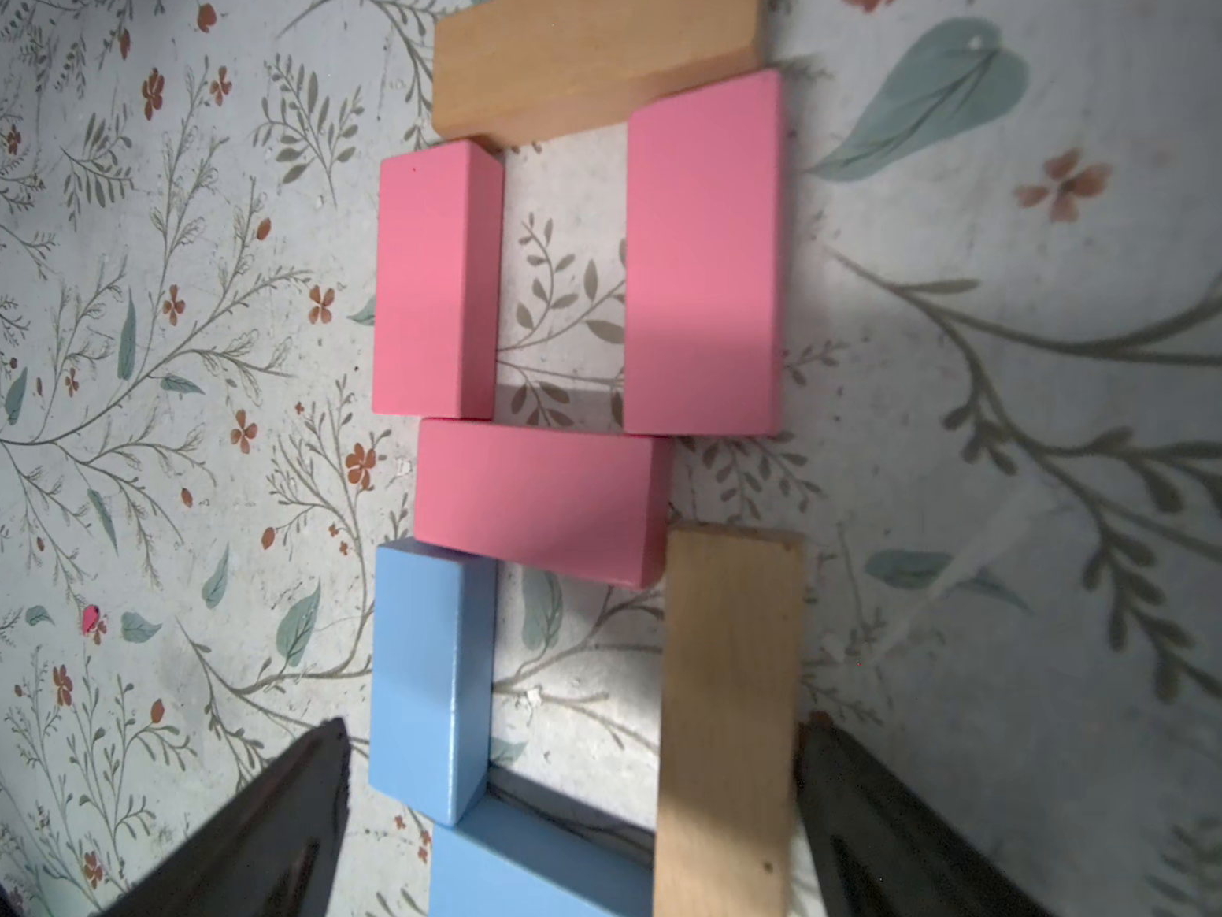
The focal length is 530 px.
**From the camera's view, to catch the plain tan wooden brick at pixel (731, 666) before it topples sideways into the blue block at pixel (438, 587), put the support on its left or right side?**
left

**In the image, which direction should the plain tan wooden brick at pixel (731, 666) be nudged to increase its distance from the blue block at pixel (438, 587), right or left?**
right

